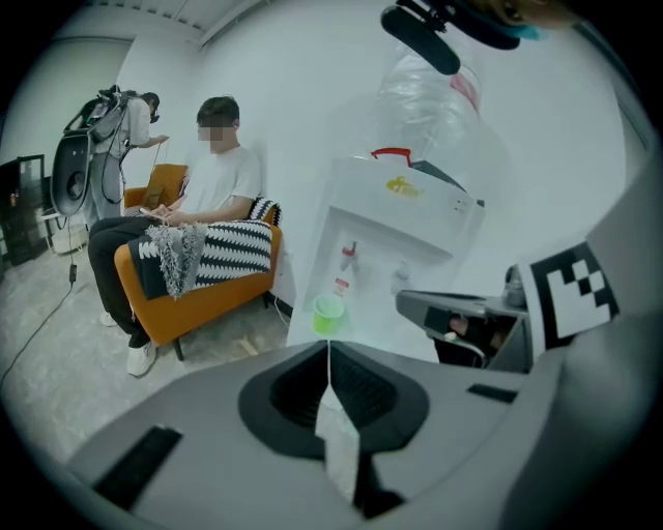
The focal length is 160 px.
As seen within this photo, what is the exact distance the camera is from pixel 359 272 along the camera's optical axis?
336 mm

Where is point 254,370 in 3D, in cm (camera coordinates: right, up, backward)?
(-3.6, -5.0, -6.1)

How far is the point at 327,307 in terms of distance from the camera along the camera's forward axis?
1.190 feet

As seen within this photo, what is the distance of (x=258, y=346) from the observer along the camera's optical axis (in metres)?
0.704

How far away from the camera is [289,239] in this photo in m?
0.779

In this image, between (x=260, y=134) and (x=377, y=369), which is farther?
(x=260, y=134)

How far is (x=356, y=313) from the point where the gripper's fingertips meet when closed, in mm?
268

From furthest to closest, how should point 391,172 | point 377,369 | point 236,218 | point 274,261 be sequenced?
1. point 274,261
2. point 236,218
3. point 391,172
4. point 377,369

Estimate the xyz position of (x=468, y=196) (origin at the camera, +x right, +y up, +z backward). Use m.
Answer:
(0.219, 0.109, -0.187)

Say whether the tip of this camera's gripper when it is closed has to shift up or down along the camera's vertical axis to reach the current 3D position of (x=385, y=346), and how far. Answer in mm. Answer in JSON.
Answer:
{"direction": "down", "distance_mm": 150}

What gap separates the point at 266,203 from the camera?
2.387ft

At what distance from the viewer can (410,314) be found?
14.4cm

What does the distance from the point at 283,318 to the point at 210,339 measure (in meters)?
0.429

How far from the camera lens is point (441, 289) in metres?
0.262

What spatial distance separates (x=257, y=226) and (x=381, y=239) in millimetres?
536

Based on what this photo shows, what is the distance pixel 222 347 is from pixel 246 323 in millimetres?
193

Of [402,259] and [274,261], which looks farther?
[274,261]

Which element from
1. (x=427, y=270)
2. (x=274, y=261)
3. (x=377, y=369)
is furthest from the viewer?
(x=274, y=261)

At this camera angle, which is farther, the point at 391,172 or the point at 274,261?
the point at 274,261

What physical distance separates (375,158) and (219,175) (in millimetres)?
743

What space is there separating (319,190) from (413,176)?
493 millimetres

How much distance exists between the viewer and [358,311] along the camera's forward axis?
36.0 centimetres

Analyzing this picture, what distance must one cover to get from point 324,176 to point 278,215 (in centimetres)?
31.8

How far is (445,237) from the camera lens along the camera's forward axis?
0.717 feet

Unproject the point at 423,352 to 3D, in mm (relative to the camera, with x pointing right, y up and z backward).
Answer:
(222, -211, -313)

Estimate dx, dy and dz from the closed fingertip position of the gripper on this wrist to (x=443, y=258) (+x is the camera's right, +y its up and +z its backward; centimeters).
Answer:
(19.3, 6.5, -13.2)

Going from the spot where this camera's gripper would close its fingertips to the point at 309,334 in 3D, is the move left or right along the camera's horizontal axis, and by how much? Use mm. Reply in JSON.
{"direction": "left", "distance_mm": 69}
